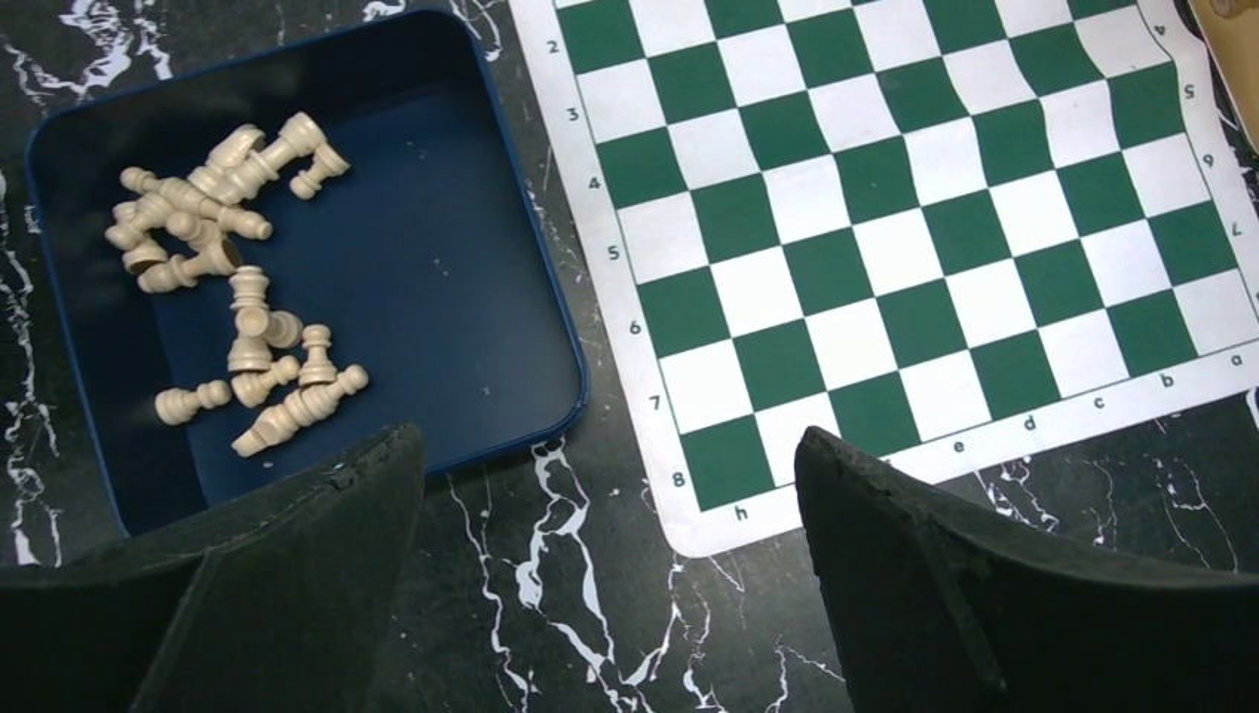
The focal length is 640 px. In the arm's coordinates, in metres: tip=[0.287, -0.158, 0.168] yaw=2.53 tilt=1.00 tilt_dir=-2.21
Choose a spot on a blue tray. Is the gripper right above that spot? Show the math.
Blue tray: at (404, 260)
Where the gripper would land: (596, 441)
Error right in the image: about -0.091 m
Error up in the image: about 0.085 m
Image right, in the arm's axes = (cos(yaw), sin(yaw)) = (cos(2.53), sin(2.53)) = (-0.819, 0.574)
Image up, in the arm's axes = (-sin(yaw), cos(yaw)) = (-0.574, -0.819)
Move = error right * image right + error up * image up = -0.091 * (-0.819, 0.574) + 0.085 * (-0.574, -0.819) = (0.026, -0.122) m
Goal = tip + move = (0.287, -0.158) + (0.026, -0.122) = (0.313, -0.280) m
Distance to move = sqrt(0.026^2 + (-0.122)^2) = 0.125 m
Lined up (within 0.02 m)? 0.125 >= 0.02, so no
